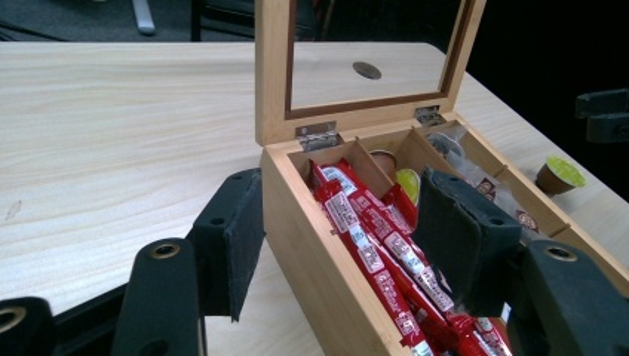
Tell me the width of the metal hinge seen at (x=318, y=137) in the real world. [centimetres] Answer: ~1.9 centimetres
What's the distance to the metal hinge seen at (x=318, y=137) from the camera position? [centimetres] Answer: ~25.3 centimetres
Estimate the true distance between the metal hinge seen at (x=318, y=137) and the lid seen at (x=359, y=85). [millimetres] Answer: ~59 millimetres
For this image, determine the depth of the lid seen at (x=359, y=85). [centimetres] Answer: ~26.8 centimetres
